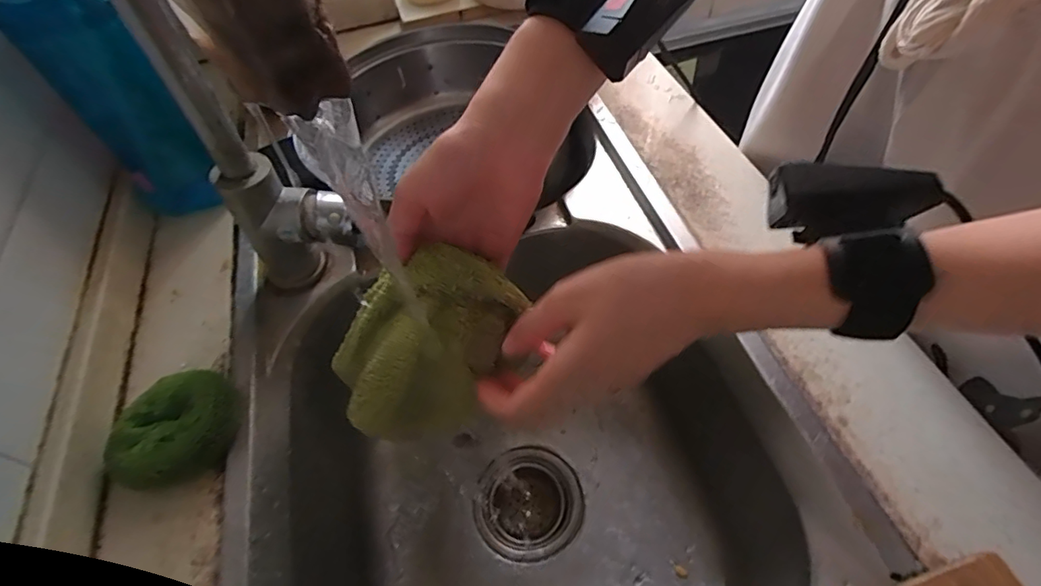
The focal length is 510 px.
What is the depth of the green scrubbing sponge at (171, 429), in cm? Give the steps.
Endpoints: (111, 429), (237, 429)
Real size: about 8.7 cm
Size in pixels = 237 - 111 = 126 px
Distance = focal length * real size / size in pixels = 510 * 8.7 / 126 = 35.2 cm
